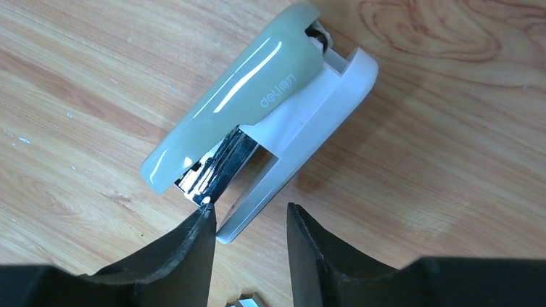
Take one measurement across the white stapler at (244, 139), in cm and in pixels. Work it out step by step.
True size ≈ 8.7 cm
Endpoints: (190, 199), (332, 44)
Size in the image = √((332 - 190)² + (199 - 44)²) = 210 px
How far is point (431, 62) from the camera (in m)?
0.11
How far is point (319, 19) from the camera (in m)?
0.11
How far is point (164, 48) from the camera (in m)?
0.14
